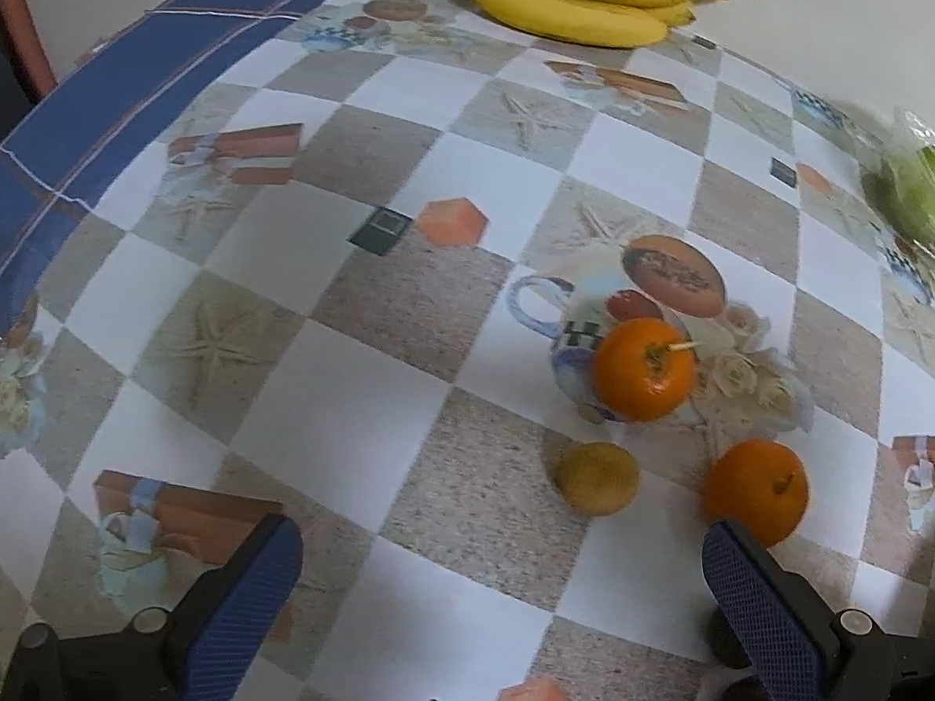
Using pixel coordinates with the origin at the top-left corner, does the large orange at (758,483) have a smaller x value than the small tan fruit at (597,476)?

no

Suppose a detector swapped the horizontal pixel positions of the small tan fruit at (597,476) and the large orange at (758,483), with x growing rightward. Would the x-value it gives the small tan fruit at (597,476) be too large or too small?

too large

